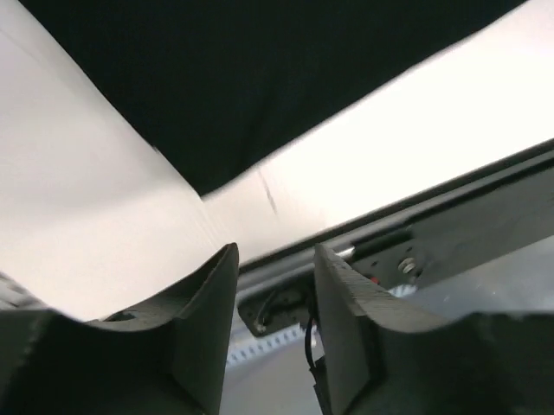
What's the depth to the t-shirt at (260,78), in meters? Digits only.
0.219

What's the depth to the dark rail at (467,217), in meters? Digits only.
0.365

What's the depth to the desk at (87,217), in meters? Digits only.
0.248

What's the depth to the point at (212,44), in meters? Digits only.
0.200

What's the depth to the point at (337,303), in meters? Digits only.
0.089

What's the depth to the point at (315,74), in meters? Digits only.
0.227

